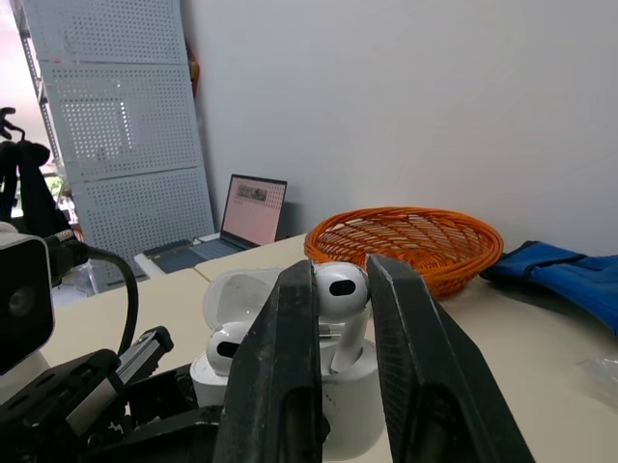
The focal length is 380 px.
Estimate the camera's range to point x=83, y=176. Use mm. 1228 mm
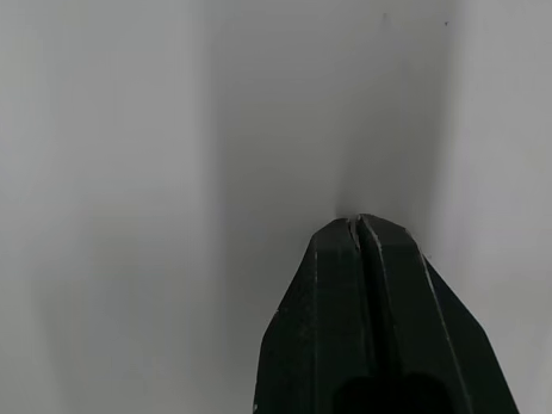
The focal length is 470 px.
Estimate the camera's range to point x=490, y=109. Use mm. 87 mm
